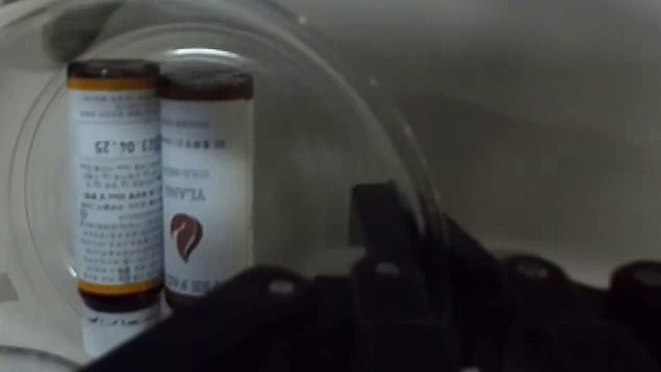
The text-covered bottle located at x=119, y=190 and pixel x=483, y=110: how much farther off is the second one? approximately 15.6 centimeters
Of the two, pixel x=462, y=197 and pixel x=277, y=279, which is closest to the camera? pixel x=277, y=279
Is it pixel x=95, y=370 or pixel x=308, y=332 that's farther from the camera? pixel x=308, y=332
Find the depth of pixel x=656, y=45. approximately 34.5 centimeters
